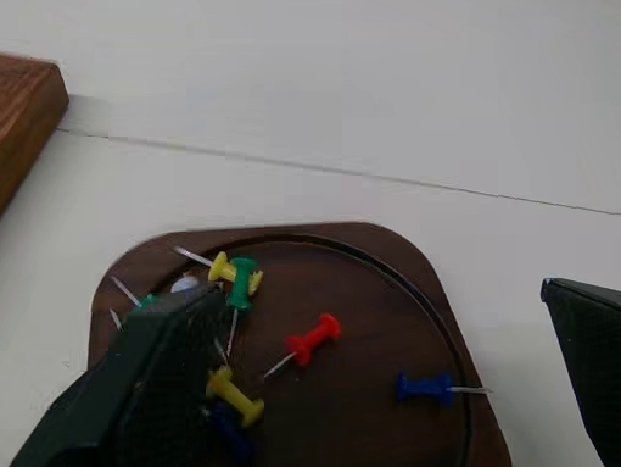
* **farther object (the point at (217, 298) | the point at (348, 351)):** the point at (348, 351)
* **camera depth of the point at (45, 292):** 0.132 metres
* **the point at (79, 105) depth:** 0.179 metres
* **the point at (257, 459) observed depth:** 0.109 metres
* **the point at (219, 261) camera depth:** 0.132 metres
